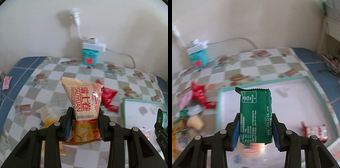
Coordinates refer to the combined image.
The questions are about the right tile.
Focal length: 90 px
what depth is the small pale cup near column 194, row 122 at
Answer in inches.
approx. 7in
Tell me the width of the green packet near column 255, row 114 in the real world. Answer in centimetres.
approx. 4cm
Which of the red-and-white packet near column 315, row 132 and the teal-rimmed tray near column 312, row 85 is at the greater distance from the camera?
the teal-rimmed tray
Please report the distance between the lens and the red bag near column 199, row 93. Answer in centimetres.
approx. 23cm
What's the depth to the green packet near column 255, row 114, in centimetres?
approx. 11cm
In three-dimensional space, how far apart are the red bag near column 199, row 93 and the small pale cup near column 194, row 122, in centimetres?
approx. 9cm
